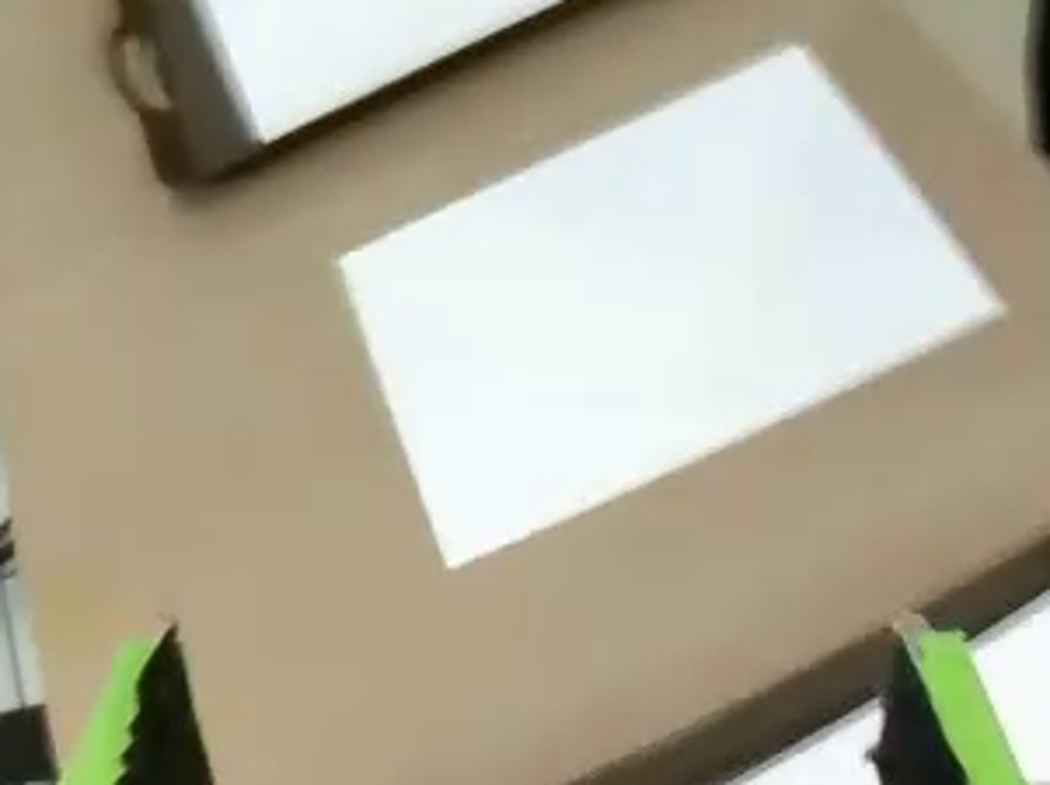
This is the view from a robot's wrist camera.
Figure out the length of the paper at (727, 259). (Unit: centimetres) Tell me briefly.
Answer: Approximately 30 cm.
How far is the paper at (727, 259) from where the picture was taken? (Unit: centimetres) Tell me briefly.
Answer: 65 cm.
